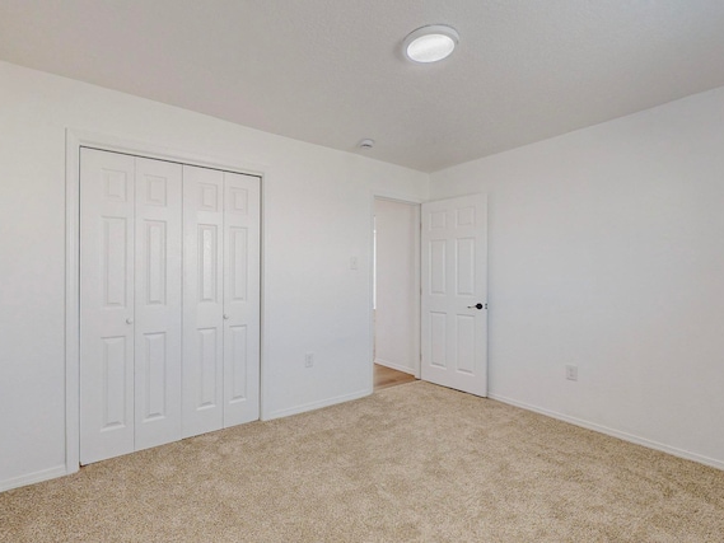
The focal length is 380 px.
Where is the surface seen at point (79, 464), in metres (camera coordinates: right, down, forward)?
(-1.71, 1.17, 2.34)

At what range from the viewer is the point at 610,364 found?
2858 millimetres

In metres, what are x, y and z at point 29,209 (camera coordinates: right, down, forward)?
(-1.86, -0.35, 2.17)

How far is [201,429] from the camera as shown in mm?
2833

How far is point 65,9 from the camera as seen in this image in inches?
67.3

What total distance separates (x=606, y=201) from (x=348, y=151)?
2.19 metres

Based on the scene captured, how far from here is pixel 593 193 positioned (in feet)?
9.74

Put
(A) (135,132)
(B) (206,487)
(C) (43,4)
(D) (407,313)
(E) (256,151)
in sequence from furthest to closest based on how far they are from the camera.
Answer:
(D) (407,313) → (E) (256,151) → (A) (135,132) → (B) (206,487) → (C) (43,4)

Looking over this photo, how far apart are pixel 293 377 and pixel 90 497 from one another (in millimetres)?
1526

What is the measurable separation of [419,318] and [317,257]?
5.02 feet

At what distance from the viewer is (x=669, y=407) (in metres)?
2.55

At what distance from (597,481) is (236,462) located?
216 centimetres

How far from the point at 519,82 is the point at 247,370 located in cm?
278

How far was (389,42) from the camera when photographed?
1.91 meters

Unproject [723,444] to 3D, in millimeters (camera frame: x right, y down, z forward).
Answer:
(2214, 1059, 2325)

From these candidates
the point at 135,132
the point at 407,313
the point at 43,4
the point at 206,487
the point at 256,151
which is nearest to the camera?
the point at 43,4

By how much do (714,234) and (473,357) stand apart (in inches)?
80.8

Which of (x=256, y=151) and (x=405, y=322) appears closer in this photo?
(x=256, y=151)

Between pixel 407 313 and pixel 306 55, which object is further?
pixel 407 313

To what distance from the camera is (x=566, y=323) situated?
3125mm

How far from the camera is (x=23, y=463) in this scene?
2154 millimetres

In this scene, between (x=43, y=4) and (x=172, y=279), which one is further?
(x=172, y=279)

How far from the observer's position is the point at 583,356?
3.01 metres
